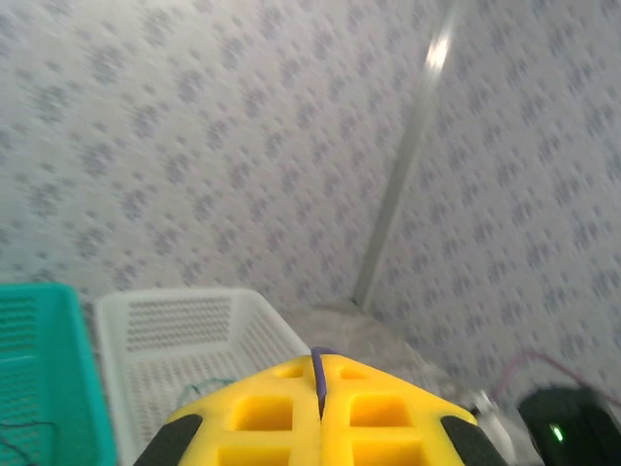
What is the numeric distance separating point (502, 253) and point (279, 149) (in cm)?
49.6

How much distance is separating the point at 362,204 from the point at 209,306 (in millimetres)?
456

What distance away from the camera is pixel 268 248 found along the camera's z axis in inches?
31.48

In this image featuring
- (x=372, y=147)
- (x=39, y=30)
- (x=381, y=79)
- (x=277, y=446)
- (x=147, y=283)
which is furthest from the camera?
(x=372, y=147)

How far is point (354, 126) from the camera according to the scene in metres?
0.821

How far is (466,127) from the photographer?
83.5 cm

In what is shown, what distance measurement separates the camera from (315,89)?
0.724 m

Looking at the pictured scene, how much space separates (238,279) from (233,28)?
0.456 meters

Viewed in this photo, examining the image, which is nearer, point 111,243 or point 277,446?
point 277,446

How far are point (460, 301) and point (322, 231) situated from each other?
346 mm

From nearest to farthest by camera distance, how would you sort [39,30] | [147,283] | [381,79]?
[39,30] → [147,283] → [381,79]

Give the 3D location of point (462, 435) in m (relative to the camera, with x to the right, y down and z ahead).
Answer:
(0.022, 0.031, 0.058)

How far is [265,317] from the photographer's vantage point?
637mm

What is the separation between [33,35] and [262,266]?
1.715 ft

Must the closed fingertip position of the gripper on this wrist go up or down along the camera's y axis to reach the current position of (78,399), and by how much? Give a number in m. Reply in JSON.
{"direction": "down", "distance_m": 0.143}

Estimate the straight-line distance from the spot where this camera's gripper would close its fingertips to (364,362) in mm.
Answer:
702

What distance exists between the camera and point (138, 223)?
61.1 centimetres

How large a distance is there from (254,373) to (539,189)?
62.3 cm

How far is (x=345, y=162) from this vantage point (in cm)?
84.4

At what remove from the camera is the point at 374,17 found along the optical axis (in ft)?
2.442

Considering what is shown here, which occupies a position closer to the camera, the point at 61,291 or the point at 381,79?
the point at 61,291

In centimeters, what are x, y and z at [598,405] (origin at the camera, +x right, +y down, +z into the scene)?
(23.8, 14.4, 31.6)

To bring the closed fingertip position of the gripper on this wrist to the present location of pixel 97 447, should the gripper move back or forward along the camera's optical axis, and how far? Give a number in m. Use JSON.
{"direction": "forward", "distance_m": 0.248}

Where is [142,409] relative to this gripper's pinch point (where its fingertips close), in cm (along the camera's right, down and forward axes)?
(-23.3, 20.0, 41.1)

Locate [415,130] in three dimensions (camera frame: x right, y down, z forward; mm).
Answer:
(242, -248, 914)

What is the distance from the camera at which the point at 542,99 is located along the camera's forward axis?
28.37 inches

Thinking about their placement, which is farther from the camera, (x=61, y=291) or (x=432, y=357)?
(x=432, y=357)
